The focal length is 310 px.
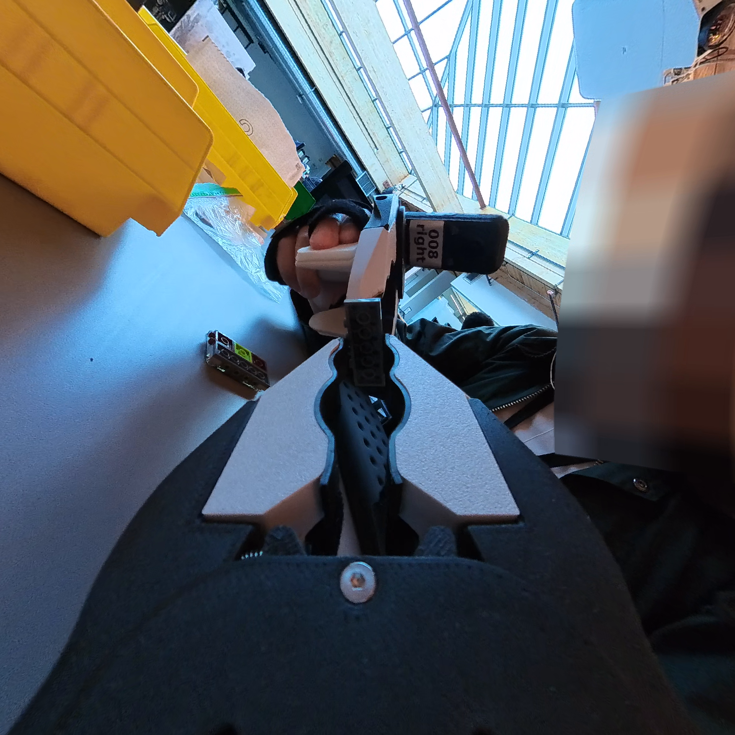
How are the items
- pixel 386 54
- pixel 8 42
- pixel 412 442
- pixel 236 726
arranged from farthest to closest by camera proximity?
pixel 386 54 > pixel 8 42 > pixel 412 442 > pixel 236 726

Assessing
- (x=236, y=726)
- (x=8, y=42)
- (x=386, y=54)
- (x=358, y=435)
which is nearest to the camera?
(x=236, y=726)

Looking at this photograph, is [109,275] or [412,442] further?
[109,275]

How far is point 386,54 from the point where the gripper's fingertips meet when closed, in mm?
6734

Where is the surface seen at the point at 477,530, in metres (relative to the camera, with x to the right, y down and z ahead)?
(0.022, 0.032, 0.061)

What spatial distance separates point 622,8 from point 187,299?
8.592 ft

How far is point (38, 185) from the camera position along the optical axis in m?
0.175

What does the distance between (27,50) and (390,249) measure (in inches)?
7.43

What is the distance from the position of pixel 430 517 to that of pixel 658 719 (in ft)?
0.126

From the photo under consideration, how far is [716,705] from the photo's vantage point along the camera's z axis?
20.1 centimetres

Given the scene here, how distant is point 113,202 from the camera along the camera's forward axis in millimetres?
191

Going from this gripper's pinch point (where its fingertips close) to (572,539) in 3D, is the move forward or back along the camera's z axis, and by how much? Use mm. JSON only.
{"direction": "back", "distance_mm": 93}

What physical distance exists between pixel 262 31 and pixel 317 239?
24.067 ft

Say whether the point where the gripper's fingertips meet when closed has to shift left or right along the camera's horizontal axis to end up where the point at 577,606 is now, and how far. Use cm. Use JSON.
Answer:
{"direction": "right", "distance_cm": 3.5}

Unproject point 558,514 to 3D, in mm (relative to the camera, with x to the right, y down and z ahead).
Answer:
(39, 30, 64)

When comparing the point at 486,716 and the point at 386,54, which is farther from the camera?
the point at 386,54

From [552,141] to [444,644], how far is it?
6525mm

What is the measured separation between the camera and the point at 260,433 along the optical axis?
8.3 cm

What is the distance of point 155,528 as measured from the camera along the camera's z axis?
0.062m

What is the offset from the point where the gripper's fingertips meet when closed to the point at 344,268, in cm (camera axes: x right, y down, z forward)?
(-1.2, -4.2, 2.4)

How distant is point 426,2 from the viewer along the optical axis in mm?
4995

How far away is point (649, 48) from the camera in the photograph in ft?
5.128

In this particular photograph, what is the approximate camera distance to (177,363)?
188 millimetres

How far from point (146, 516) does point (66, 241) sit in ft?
0.651

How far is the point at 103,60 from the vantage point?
147 mm

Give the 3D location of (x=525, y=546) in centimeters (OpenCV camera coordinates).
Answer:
(3.0, 3.4, 5.8)

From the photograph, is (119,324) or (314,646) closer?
(314,646)
